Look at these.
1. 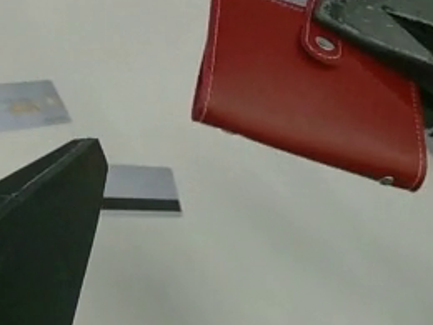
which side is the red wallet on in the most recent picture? Right
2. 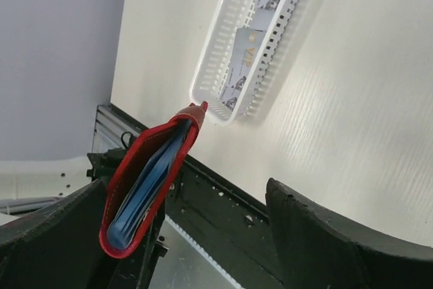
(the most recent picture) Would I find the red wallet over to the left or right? Left
